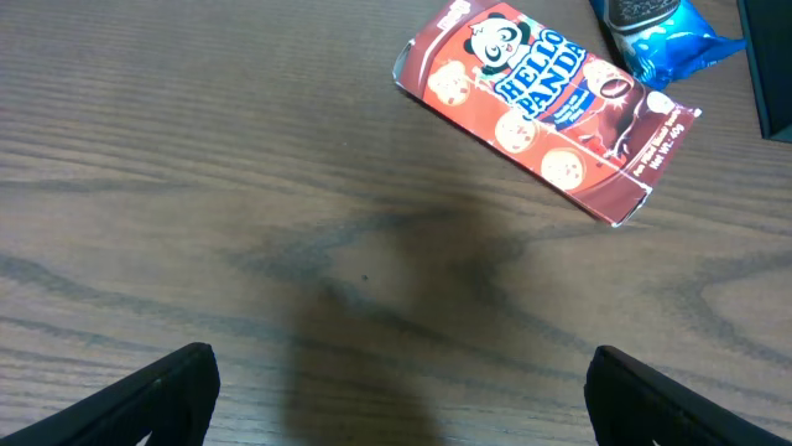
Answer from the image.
Prompt: Suppose the blue Oreo packet at pixel column 670, row 43 is slid to the right in the camera's view while the gripper stays still. Relative to the gripper, is the blue Oreo packet at pixel column 670, row 43 moving toward it or away from it?
A) away from it B) toward it
Response: A) away from it

Prompt: Which side edge of the image, left or right, would the Hello Panda box at pixel column 584, row 125 reach first if pushed sideways along the shortest route out?
A) left B) right
Response: B) right

